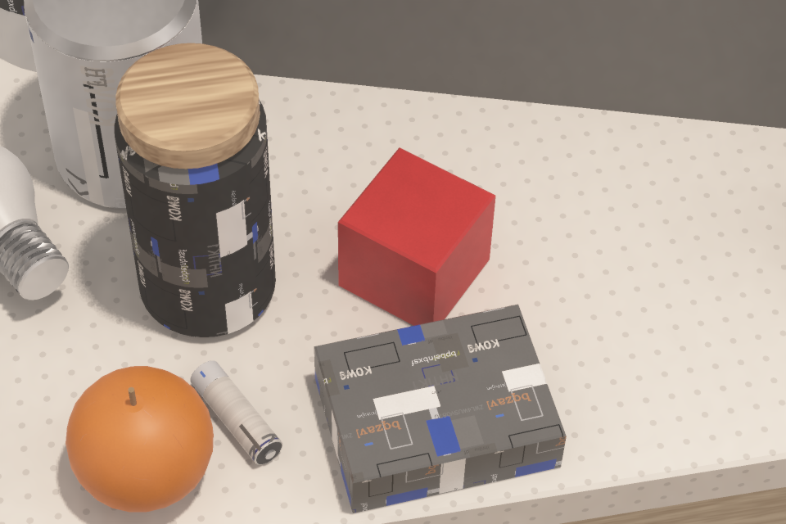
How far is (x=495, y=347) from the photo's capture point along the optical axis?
799 mm

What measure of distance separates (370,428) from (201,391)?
3.13 inches

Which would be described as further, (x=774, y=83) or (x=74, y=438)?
(x=774, y=83)

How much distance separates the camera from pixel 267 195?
0.782m

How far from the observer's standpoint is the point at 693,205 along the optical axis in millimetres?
881

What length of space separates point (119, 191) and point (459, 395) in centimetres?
19.1

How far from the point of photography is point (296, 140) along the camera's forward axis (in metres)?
0.900

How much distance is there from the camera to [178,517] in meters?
0.780

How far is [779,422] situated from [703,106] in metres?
0.171

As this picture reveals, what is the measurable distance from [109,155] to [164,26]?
0.074m

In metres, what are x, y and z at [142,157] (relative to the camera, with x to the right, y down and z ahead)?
(-0.098, -0.041, 0.741)

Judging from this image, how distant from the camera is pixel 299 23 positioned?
891 mm

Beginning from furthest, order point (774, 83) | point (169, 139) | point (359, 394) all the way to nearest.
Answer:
point (774, 83)
point (359, 394)
point (169, 139)

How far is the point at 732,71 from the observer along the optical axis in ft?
2.892

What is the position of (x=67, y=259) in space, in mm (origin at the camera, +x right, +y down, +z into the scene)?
(-148, -1, 856)

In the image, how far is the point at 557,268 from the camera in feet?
2.815
